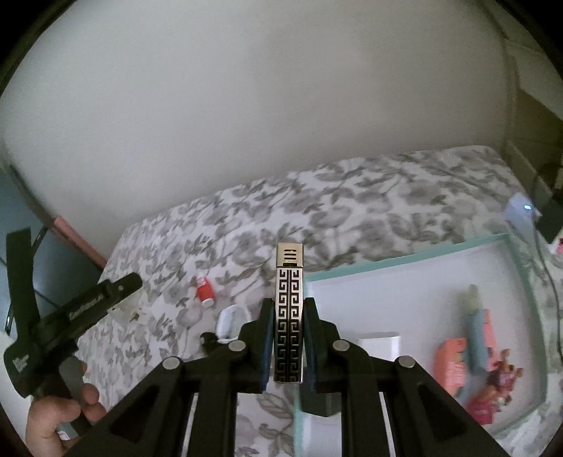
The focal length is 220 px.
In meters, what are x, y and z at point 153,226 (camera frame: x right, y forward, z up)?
(-0.441, 0.627, 0.072)

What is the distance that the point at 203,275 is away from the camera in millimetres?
381

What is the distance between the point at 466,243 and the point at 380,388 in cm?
23.7

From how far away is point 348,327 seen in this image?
234 mm

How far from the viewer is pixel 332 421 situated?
174 mm

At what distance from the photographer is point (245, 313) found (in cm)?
29.5

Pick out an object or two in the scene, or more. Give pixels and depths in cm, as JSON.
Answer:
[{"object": "lighter", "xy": [289, 312], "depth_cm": 11.0}, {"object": "white block", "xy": [381, 346], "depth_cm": 16.5}, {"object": "tray", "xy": [397, 265], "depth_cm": 23.6}]

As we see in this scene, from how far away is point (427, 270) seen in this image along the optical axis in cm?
22.8

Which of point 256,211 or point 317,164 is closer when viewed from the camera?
point 256,211

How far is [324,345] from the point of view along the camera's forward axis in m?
0.081

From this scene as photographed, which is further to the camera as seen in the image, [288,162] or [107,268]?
[107,268]

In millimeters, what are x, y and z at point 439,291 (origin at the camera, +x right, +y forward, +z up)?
(184, 207, -52)

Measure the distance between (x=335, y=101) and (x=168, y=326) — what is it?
0.545 m

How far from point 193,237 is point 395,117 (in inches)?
20.69

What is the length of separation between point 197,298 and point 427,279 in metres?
0.359

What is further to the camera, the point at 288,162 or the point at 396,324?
the point at 288,162

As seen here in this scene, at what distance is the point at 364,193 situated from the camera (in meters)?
0.346

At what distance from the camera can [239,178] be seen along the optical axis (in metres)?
0.545
